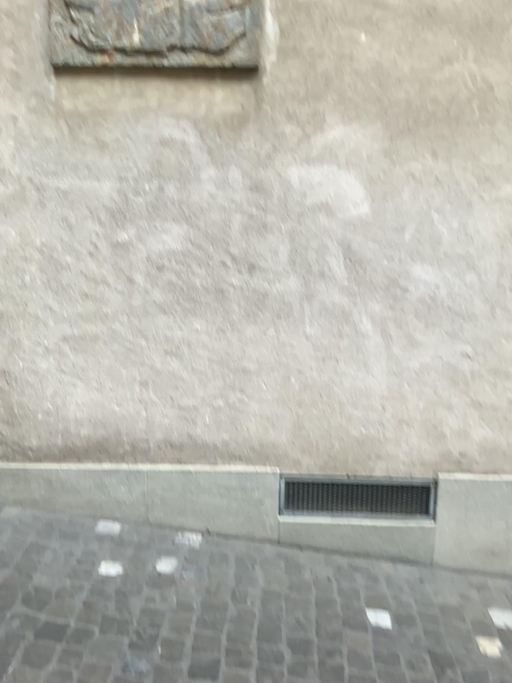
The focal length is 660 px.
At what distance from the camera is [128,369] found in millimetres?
2756

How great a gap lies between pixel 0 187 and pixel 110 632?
1.72 m

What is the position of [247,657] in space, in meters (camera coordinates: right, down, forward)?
(-0.03, 1.08, 2.26)

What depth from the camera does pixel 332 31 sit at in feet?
8.02

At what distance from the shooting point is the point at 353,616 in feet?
8.44

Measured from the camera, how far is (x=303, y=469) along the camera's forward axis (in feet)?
9.21

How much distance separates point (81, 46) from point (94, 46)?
5cm

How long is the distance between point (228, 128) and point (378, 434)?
1.37m

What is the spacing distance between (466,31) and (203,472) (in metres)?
2.01

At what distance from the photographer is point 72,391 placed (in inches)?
110

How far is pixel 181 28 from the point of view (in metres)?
2.43

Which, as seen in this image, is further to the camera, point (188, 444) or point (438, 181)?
point (188, 444)

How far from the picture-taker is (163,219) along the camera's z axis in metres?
2.62

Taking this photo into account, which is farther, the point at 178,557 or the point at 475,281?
the point at 178,557

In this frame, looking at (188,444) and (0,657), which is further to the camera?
(188,444)

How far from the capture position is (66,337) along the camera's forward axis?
274cm

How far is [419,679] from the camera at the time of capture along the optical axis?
2.28 meters

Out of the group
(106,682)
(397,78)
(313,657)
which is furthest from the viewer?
(397,78)

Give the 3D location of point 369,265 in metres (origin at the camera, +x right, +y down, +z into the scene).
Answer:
(0.45, -0.30, 2.61)

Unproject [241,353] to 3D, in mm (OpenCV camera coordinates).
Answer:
(-60, 50, 2716)

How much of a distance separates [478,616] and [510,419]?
81cm

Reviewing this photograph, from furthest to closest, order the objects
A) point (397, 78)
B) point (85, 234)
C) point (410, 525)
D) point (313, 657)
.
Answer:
point (410, 525) → point (85, 234) → point (397, 78) → point (313, 657)

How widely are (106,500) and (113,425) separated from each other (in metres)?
0.34
